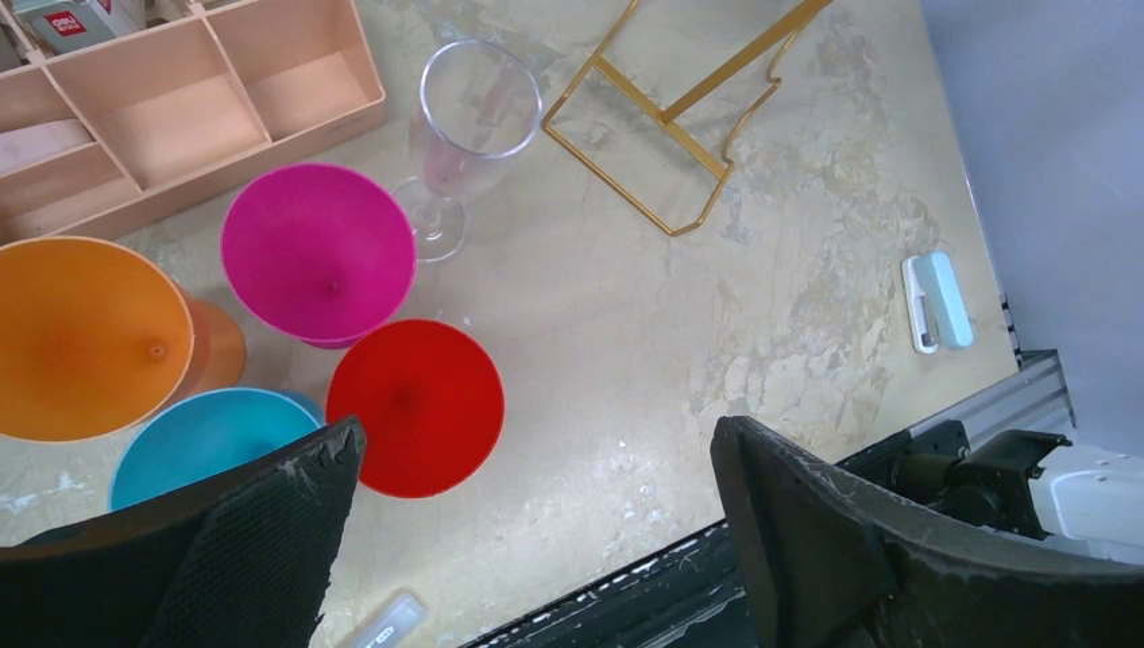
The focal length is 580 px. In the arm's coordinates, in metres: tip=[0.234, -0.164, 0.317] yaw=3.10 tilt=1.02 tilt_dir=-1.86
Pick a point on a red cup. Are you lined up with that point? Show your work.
Red cup: pixel (414, 384)
Going straight down, the gripper lands at: (452, 419)
Error right in the picture ~ -0.018 m
Error up in the picture ~ 0.017 m
Picture right, in the arm's axes = (cos(yaw), sin(yaw)) = (cos(3.10), sin(3.10)) = (-0.999, 0.042)
Picture up, in the arm's axes = (-sin(yaw), cos(yaw)) = (-0.042, -0.999)
Move = error right * picture right + error up * picture up = -0.018 * (-0.999, 0.042) + 0.017 * (-0.042, -0.999) = (0.017, -0.018) m
Goal = tip + move = (0.234, -0.164) + (0.017, -0.018) = (0.251, -0.182) m
Length of the move = sqrt(0.017**2 + (-0.018)**2) = 0.025 m
Lined up (within 0.02 m)? 0.025 >= 0.02, so no
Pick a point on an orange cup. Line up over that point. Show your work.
Orange cup: pixel (116, 344)
Going straight down, the gripper lands at: (452, 419)
Error right in the picture ~ -0.169 m
Error up in the picture ~ 0.039 m
Picture right, in the arm's axes = (cos(yaw), sin(yaw)) = (cos(3.10), sin(3.10)) = (-0.999, 0.042)
Picture up, in the arm's axes = (-sin(yaw), cos(yaw)) = (-0.042, -0.999)
Move = error right * picture right + error up * picture up = -0.169 * (-0.999, 0.042) + 0.039 * (-0.042, -0.999) = (0.167, -0.046) m
Goal = tip + move = (0.234, -0.164) + (0.167, -0.046) = (0.401, -0.210) m
Length of the move = sqrt(0.167**2 + (-0.046)**2) = 0.173 m
Lined up already (within 0.02 m)? 0.173 >= 0.02, so no
